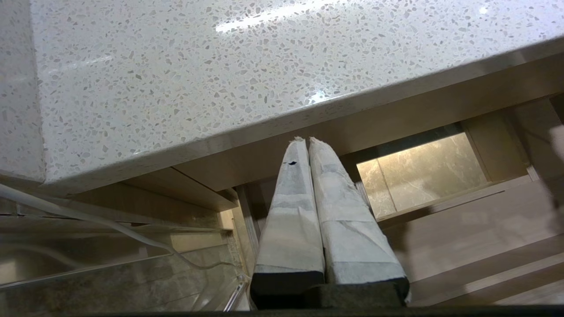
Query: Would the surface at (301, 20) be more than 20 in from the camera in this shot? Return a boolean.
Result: False
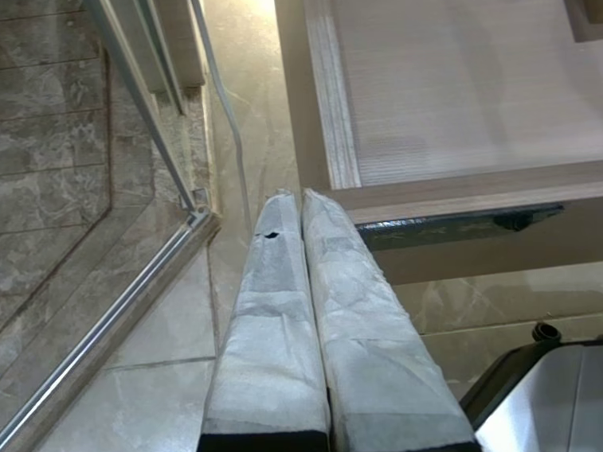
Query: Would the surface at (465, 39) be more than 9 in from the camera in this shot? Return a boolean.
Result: True
